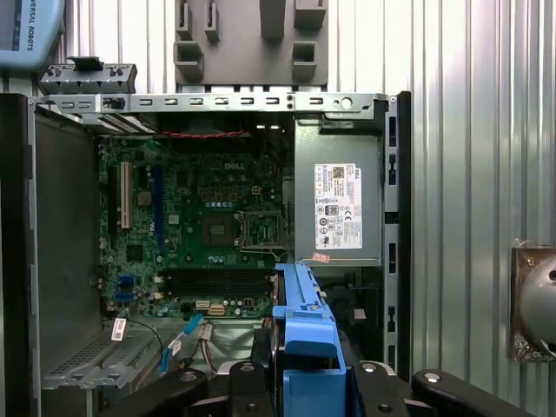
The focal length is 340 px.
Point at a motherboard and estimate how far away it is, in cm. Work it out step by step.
Location: (192, 221)
Opposite edges: (100, 228), (283, 228)
Span in pixels = 283 - 100 = 183 px
True span ≈ 24.4 cm
Depth = focal length * true span / span in pixels = 340 * 24.4 / 183 = 45.3 cm
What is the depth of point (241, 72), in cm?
46.2
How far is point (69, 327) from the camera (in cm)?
38.5
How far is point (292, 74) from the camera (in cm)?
45.6
